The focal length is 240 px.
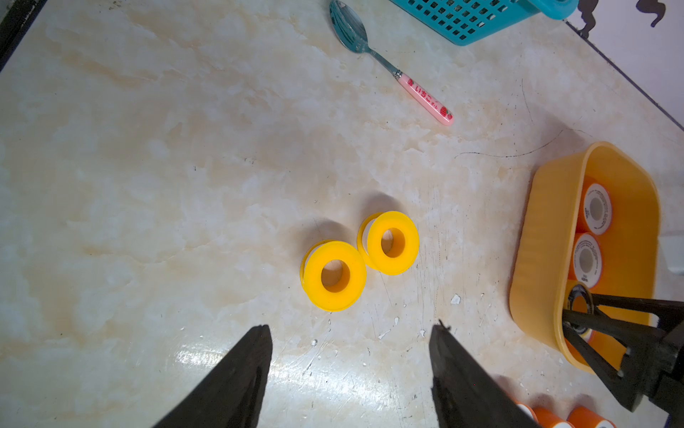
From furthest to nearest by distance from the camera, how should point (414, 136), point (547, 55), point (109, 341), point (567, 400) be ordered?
point (547, 55)
point (567, 400)
point (414, 136)
point (109, 341)

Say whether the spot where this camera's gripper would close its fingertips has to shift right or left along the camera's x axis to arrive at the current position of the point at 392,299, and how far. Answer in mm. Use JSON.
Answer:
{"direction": "right", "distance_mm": 49}

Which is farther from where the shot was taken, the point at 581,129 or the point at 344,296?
the point at 581,129

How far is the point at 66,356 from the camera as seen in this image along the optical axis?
0.559 ft

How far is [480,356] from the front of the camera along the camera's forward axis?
0.913 ft

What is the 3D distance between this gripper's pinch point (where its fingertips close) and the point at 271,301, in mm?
138

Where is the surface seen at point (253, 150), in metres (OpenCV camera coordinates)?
(-0.083, -0.047, 0.217)

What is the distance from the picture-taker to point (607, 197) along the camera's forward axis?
33.2 cm

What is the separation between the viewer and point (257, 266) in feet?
0.693

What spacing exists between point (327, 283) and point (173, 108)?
0.639 feet

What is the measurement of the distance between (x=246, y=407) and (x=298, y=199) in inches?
6.39

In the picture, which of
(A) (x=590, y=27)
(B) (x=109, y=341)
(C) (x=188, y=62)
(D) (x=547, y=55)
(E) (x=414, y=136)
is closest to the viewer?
(B) (x=109, y=341)

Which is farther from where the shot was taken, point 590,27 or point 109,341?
point 590,27

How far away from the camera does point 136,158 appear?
0.190 meters

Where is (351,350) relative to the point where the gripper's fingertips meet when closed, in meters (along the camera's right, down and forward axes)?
(0.006, 0.081, 0.137)

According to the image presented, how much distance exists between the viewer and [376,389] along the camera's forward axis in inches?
9.34

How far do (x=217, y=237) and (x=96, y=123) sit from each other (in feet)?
0.395

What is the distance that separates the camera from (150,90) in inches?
7.71

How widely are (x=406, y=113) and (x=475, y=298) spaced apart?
21.7 centimetres

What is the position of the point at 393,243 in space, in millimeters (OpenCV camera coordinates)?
(51, 37, 248)

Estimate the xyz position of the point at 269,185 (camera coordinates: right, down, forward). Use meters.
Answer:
(-0.068, -0.017, 0.219)

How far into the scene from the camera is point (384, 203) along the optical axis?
0.832 ft

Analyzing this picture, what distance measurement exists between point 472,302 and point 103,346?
13.56 inches

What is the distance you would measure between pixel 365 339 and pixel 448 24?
0.331 metres

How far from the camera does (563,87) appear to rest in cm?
35.9

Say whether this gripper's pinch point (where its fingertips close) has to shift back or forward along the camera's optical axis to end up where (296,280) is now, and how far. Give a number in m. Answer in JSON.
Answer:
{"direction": "forward", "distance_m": 0.126}

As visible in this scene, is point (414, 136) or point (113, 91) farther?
point (414, 136)
